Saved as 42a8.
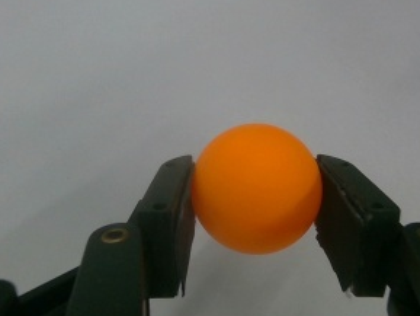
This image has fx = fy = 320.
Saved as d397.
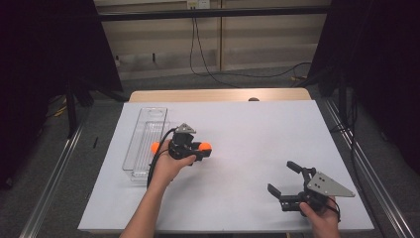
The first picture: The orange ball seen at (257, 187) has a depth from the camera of 7 cm.
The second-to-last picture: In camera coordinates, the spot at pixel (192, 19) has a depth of 24 cm.
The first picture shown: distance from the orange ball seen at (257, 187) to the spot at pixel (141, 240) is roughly 3 cm
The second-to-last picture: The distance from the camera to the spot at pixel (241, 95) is 21 cm.
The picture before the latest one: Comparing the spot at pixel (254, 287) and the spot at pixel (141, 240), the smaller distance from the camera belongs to the spot at pixel (141, 240).
